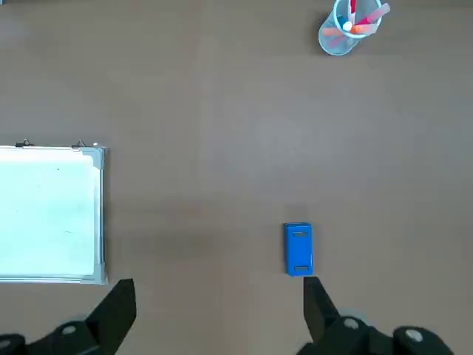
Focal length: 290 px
the eraser length estimate: 11.5 cm
the eraser_width: 6.2 cm
the eraser depth (from camera): 59.9 cm
